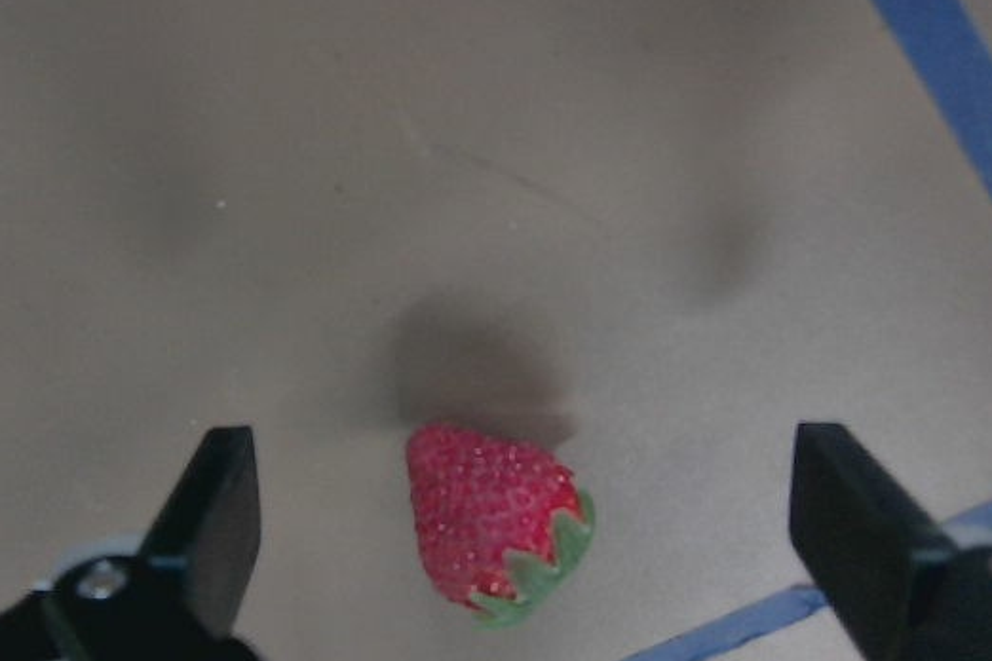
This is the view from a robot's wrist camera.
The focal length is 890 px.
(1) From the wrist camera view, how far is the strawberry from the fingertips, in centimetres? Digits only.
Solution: 1.4
